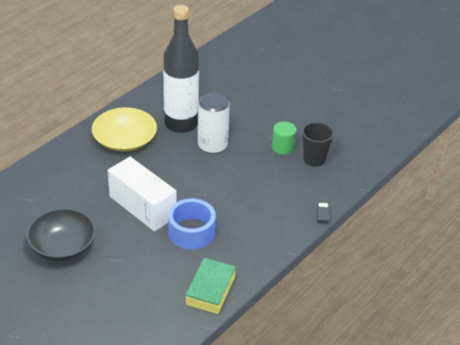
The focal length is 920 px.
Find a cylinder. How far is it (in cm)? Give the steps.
Location: (284, 137)
Edge pixels: (282, 153), (285, 122)
Size in the image = √((285 - 282)² + (153 - 122)²) = 31 px
True size ≈ 6.8 cm
Distance = focal length · true size / size in the image = 920 · 6.8 / 31 = 201.8 cm
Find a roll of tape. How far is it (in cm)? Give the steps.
Location: (189, 234)
Edge pixels: (191, 199), (191, 249)
Size in the image = 249 - 199 = 50 px
True size ≈ 10.3 cm
Distance = focal length · true size / size in the image = 920 · 10.3 / 50 = 189.5 cm
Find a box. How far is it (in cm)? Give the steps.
Location: (141, 192)
Edge pixels: (110, 168), (167, 213)
Size in the image = √((167 - 110)² + (213 - 168)²) = 73 px
True size ≈ 14.9 cm
Distance = focal length · true size / size in the image = 920 · 14.9 / 73 = 187.8 cm
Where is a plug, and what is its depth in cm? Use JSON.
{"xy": [323, 213], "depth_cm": 188.0}
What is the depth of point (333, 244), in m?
3.078
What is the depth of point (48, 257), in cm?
173.5
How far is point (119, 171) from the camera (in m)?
1.859
